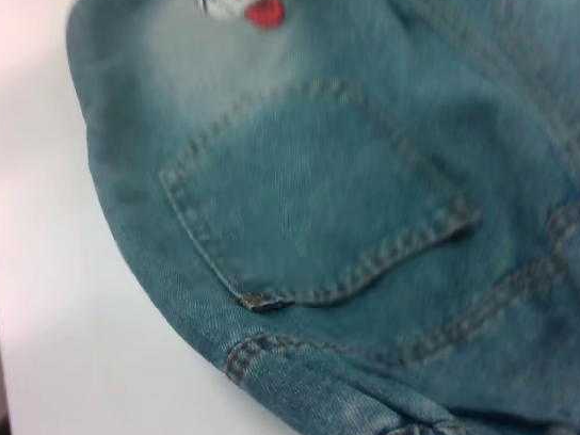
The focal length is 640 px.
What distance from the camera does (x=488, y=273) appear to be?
0.890 ft

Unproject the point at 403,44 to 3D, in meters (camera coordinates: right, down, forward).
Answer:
(0.059, -0.090, 0.340)

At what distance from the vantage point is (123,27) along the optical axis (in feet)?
1.365

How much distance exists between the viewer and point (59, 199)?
13.89 inches

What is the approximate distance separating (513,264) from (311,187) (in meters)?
0.100

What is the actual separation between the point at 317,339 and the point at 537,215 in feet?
0.353

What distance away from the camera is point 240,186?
32.6 cm

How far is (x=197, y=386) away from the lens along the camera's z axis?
0.275 meters

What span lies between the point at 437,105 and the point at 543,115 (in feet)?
0.159

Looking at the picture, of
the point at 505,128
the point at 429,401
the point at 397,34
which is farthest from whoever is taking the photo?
the point at 397,34

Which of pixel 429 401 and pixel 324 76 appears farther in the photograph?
pixel 324 76

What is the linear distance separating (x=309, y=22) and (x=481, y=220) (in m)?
0.164

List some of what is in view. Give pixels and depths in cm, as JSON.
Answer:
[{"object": "pocket", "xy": [310, 192], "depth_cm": 31.4}]

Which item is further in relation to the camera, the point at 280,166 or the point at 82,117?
the point at 82,117

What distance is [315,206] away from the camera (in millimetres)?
309

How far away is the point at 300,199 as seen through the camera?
0.313 metres

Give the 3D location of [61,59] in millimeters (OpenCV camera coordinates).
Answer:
(-147, -102, 418)

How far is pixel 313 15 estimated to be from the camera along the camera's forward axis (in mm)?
378
